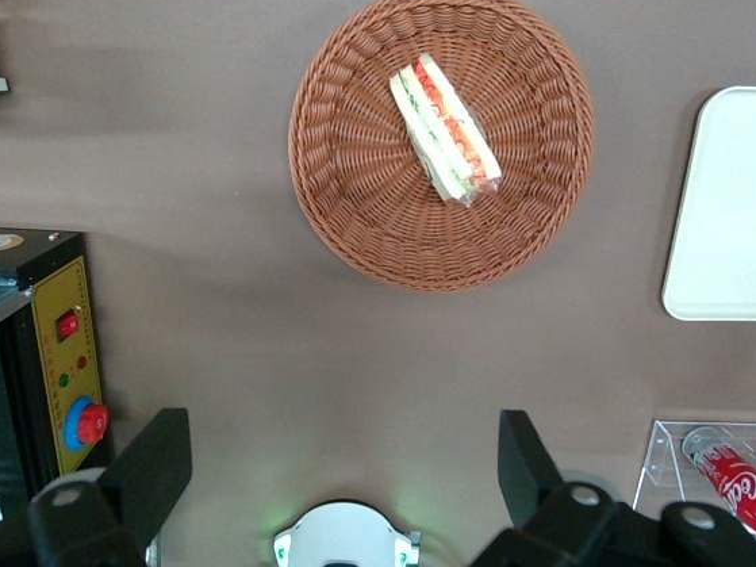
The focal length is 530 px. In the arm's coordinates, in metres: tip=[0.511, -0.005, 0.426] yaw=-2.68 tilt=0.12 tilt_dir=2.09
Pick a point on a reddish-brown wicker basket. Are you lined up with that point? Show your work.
Reddish-brown wicker basket: at (371, 202)
Spot straight below the gripper: (370, 187)
Error right in the picture ≈ 0.000 m
Error up in the picture ≈ -0.016 m
Picture right, in the arm's axes = (cos(yaw), sin(yaw)) = (cos(-2.68), sin(-2.68)) = (-0.895, -0.445)
Picture up, in the arm's axes = (-sin(yaw), cos(yaw)) = (0.445, -0.895)
Move = error right × picture right + error up × picture up = 0.000 × (-0.895, -0.445) + (-0.016) × (0.445, -0.895) = (-0.007, 0.014) m
New position = tip + move = (0.511, -0.005) + (-0.007, 0.014) = (0.504, 0.009) m
Distance to move = √((-0.007)² + 0.014²) = 0.016 m
Lined up (within 0.02 m)? 0.016 < 0.02, so yes
